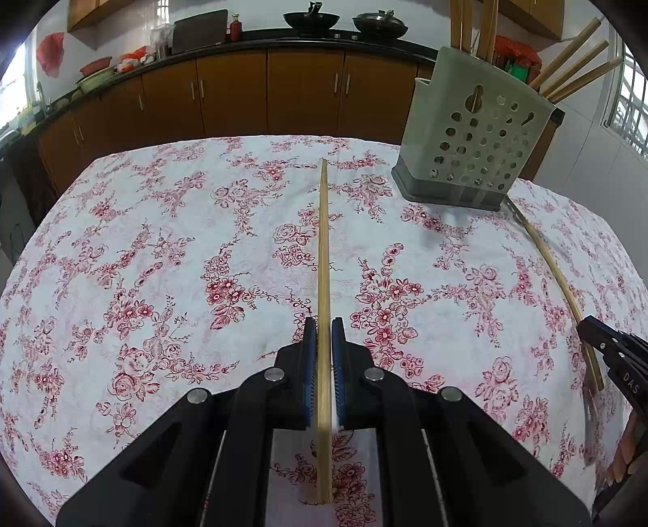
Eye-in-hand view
Which would the camera see as farther away: the spot at pixel (367,126) or the spot at pixel (186,369)?

spot at pixel (367,126)

What's the distance to the spot at pixel (304,127) from the camera position in m? Roughly is fine. Leave out the unit.

1.22

In three-dimensional space, how far apart are the spot at pixel (367,126) and the spot at pixel (304,127) in m? Roughly is fine. Leave out the unit.

0.34

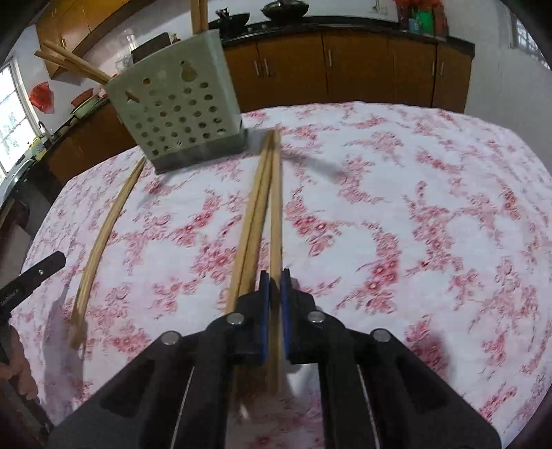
Which would the camera see as farther away: the spot at pixel (216,350) or the spot at pixel (353,202)?

spot at pixel (353,202)

What's the distance to the spot at pixel (361,298) from the camera position in m? Roughly is fine. Leave out the unit.

0.12

In three-dimensional space, how far apart are the spot at pixel (216,350) and the spot at pixel (321,151) in m? Roughly is fine. Leave out the unit.

0.21

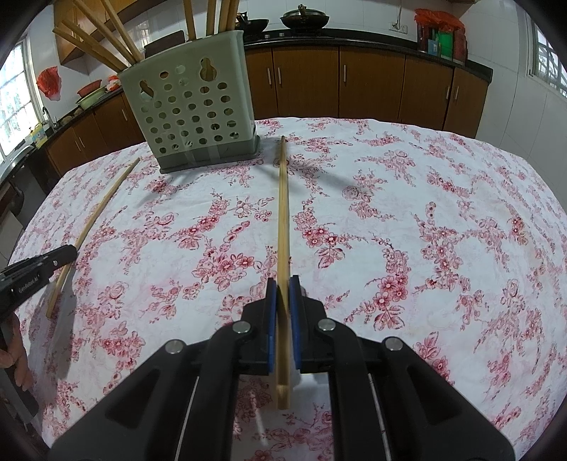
Which would the camera see as farther away: the spot at pixel (127,345) or the spot at pixel (243,68)?

spot at pixel (243,68)

What's the distance to the spot at pixel (185,105) from the camera position in m? Roughly is fine. Leave out the unit.

0.18

In three-dimensional space, how far apart are the spot at pixel (127,345) and the spot at pixel (386,330) in m? Roughly is fine. Leave out the unit.

0.17

